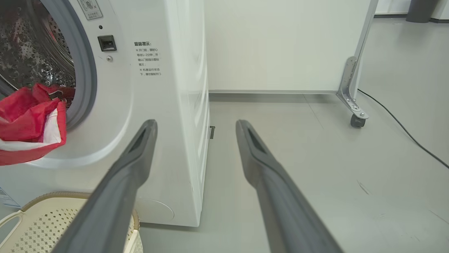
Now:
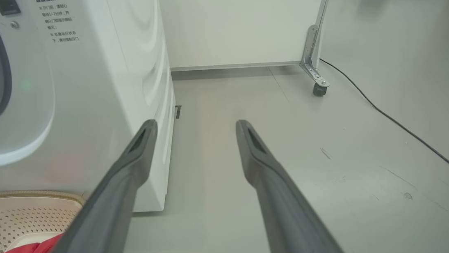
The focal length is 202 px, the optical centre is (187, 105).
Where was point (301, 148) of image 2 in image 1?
[337, 180]
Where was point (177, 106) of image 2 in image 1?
[211, 126]
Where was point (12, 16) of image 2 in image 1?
[109, 52]
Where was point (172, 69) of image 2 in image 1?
[210, 91]
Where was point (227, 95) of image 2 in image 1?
[261, 119]
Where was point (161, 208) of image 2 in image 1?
[197, 225]
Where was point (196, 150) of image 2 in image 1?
[230, 171]
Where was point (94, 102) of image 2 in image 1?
[160, 123]
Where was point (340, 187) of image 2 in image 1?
[379, 224]
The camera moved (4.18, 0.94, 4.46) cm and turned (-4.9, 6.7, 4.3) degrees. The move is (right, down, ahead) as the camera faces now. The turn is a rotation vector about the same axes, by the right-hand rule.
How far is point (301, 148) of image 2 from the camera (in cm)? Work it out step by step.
In image 1: (337, 180)
Lens distortion: small
With the camera's turn undone = (337, 180) rotated by (4.9, -6.7, -4.3) degrees = (304, 147)
Disparity in x = 304 - 301 = 3 px, too small to triangulate
Estimated depth ≈ 56.6 cm
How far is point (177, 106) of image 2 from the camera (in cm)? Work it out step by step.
In image 1: (211, 126)
Lens distortion: small
With the camera's turn undone = (211, 126) rotated by (4.9, -6.7, -4.3) degrees = (188, 108)
Disparity in x = 188 - 177 = 11 px
Pixels from centre = 188 - 187 = 1 px
Depth = (focal length × move right - pixels from centre × move ahead) / disparity = (202 × 4.18 - 1 × 4.46) / 11 = (844.36 - 4.46) / 11 = 839.9 / 11 = 76.4 cm
